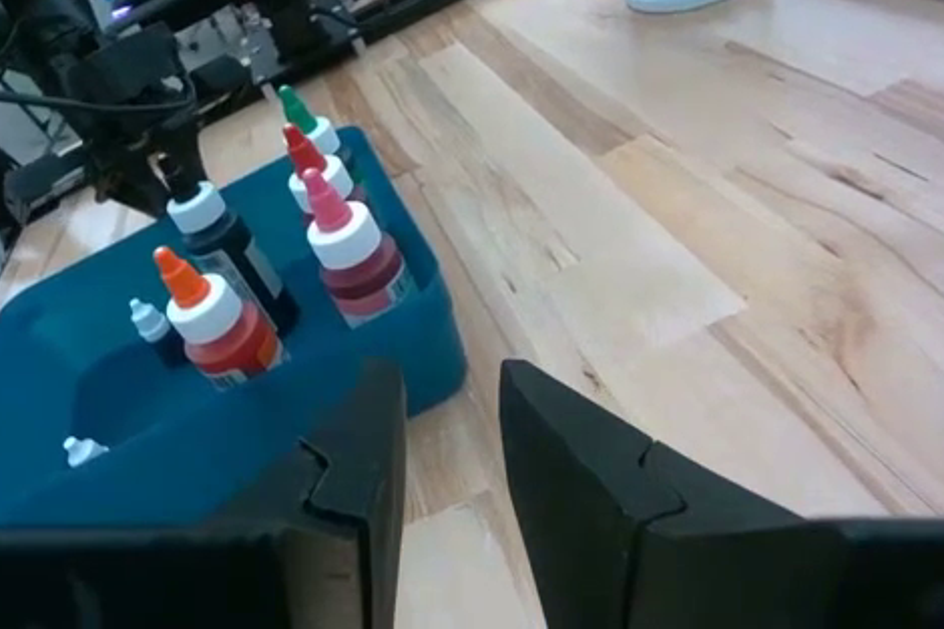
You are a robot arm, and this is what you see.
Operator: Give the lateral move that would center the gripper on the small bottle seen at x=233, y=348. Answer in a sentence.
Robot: The TCP must translate sideways to align with the small bottle seen at x=233, y=348, by 73 mm left.
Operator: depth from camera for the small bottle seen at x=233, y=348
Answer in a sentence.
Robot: The depth of the small bottle seen at x=233, y=348 is 263 mm.
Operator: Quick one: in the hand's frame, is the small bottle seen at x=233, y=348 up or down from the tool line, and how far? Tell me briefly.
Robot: Move the gripper 65 mm down.
